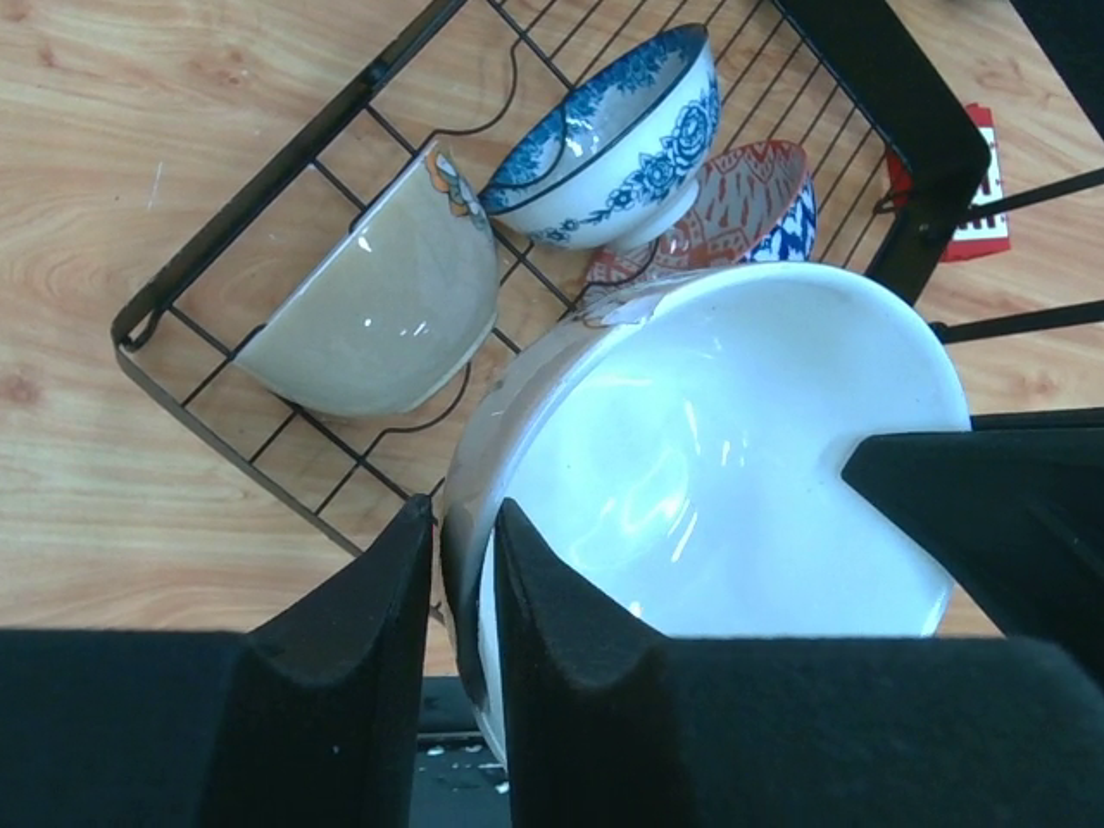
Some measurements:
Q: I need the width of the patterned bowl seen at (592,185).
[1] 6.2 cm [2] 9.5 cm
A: 2
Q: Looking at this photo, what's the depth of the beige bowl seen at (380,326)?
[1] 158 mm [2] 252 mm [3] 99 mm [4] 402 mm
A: 2
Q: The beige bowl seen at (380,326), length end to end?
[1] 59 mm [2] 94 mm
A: 2
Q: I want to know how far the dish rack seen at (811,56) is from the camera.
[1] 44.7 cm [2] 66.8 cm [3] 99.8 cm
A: 1
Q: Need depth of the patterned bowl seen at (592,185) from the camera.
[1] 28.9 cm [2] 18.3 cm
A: 1
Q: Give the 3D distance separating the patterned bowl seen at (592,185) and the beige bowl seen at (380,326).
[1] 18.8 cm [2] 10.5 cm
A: 2
